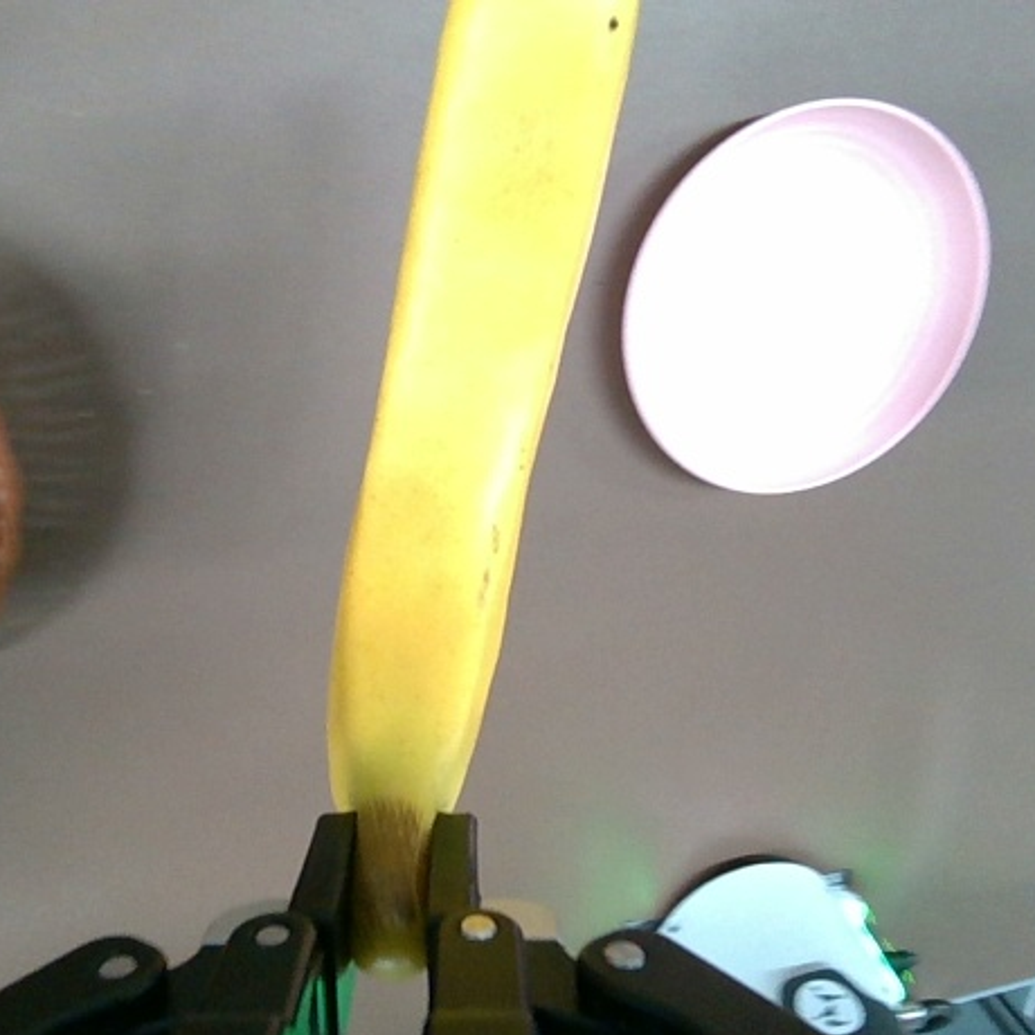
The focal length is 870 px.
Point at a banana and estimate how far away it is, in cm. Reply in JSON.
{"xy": [529, 79], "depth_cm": 13.9}
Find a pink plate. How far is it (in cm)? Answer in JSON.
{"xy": [811, 282], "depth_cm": 44.9}
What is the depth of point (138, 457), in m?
0.440
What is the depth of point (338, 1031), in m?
0.129
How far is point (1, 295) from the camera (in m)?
0.395
